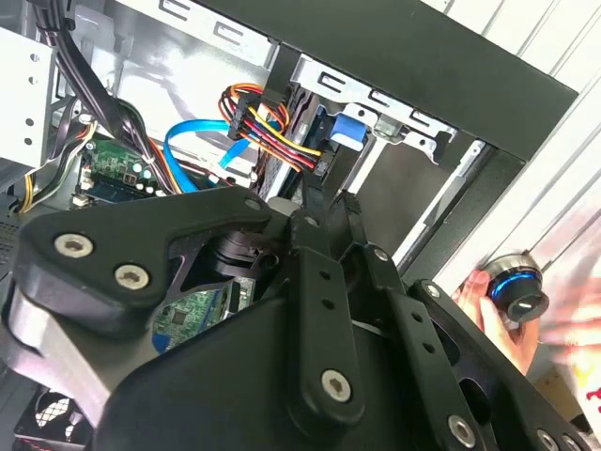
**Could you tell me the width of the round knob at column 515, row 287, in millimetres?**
~62 millimetres

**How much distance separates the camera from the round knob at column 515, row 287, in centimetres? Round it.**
~41 centimetres

